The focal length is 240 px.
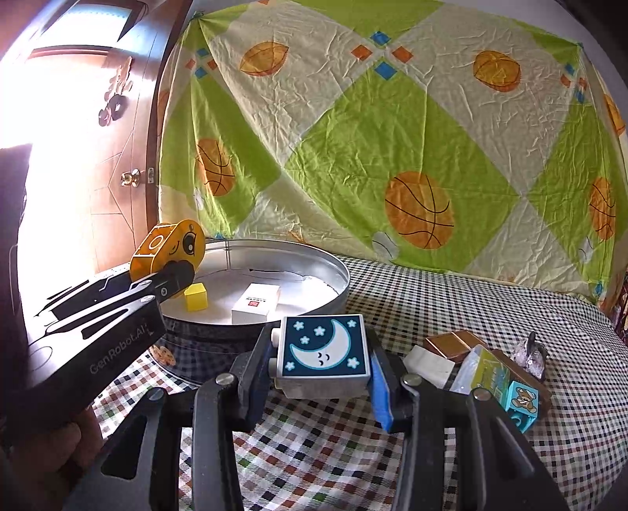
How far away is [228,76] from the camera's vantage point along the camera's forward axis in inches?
18.04

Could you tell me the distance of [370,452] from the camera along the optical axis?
0.424ft

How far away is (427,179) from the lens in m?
0.426

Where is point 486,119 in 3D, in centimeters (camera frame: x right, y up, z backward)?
(35.4, 31.5, -33.4)

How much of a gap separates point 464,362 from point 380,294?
0.682ft

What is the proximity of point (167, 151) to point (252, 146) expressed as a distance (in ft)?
0.986

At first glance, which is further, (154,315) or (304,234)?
(304,234)

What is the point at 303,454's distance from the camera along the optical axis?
128mm

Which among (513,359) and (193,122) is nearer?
(513,359)

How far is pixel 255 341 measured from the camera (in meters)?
0.166

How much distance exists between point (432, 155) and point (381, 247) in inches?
9.22

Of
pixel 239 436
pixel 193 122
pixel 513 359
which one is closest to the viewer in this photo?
pixel 239 436

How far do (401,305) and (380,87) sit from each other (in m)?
0.438

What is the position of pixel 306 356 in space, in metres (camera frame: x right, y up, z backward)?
(-0.004, -0.035, -0.095)

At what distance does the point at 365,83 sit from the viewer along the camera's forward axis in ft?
1.280

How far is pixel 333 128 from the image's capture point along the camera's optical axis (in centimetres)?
44.9

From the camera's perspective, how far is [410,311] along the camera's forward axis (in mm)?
334

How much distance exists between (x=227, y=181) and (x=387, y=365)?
0.613 m

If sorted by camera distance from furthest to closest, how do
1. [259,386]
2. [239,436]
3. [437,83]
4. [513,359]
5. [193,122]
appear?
[193,122], [437,83], [513,359], [239,436], [259,386]

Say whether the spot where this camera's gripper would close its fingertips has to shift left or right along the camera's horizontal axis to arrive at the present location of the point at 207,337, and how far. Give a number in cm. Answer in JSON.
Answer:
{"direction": "left", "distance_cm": 8.0}

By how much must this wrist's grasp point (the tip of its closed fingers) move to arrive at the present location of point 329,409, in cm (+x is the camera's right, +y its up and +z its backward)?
(0.9, -7.4, -4.1)

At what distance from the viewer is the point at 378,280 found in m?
0.442

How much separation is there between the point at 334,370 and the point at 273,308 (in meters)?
0.192

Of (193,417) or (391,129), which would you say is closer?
(193,417)

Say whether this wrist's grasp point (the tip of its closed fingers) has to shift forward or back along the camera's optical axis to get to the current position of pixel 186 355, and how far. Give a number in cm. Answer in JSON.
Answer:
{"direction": "forward", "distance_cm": 3.5}

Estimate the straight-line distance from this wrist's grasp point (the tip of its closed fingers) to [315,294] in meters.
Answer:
0.218

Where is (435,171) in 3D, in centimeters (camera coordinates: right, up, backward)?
(24.0, 19.9, -41.5)
